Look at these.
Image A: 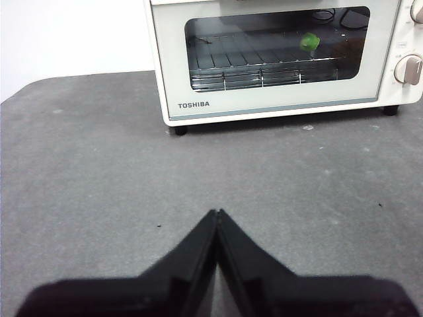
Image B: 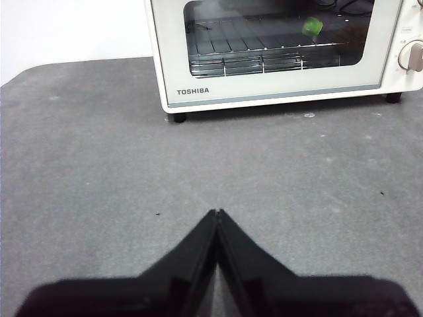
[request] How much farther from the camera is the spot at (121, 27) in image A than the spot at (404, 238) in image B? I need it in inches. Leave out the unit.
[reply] 17.3
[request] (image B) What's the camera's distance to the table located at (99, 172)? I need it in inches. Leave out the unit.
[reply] 13.7
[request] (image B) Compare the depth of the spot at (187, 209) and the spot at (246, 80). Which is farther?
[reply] spot at (246, 80)
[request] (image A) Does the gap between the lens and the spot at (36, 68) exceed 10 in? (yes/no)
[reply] Yes.
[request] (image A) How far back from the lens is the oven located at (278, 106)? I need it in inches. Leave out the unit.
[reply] 16.4
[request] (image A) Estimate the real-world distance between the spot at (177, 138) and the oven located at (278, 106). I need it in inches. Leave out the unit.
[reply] 5.9
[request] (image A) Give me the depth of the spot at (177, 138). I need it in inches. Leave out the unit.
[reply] 17.2
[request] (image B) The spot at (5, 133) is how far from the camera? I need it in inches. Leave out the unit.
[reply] 17.2
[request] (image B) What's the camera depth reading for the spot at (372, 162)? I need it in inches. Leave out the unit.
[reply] 13.2
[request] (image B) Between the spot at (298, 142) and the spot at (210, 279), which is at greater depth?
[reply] spot at (298, 142)
